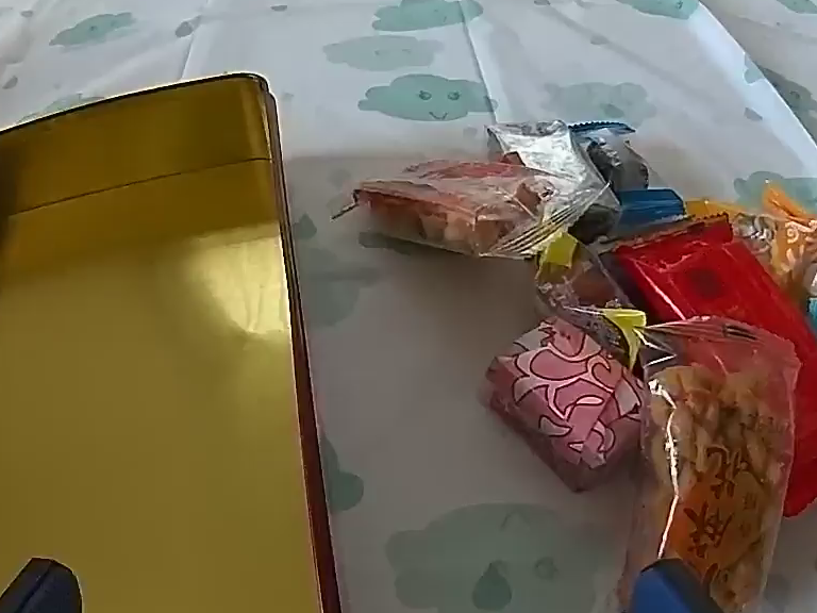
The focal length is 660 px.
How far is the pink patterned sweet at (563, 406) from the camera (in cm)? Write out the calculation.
Physical size ≈ 3.7 cm
Edge pixels: (527, 442), (614, 358)
Size in pixels = √((614 − 527)² + (442 − 358)²) = 121 px
Depth = focal length × physical size ÷ size in pixels = 660 × 3.7 ÷ 121 = 20.2 cm
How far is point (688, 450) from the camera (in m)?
0.158
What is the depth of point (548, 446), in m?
0.195
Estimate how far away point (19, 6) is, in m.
0.447
